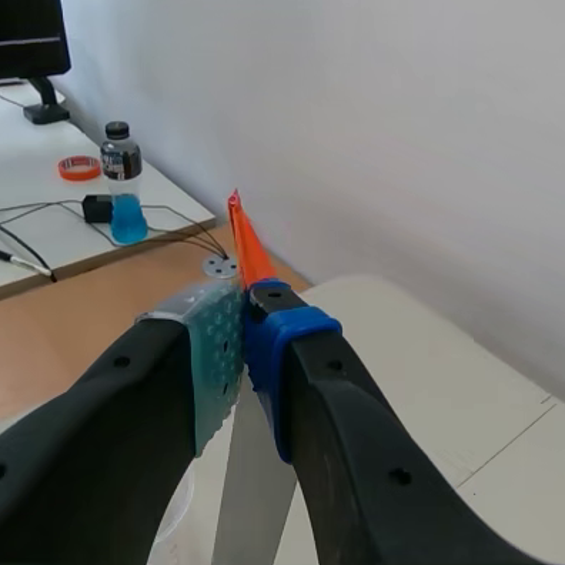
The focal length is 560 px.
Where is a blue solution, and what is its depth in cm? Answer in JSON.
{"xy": [127, 226], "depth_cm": 107.0}
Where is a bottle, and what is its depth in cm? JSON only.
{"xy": [121, 157], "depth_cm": 96.4}
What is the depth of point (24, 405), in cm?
75.9
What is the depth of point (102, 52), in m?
1.360
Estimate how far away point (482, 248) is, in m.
0.720
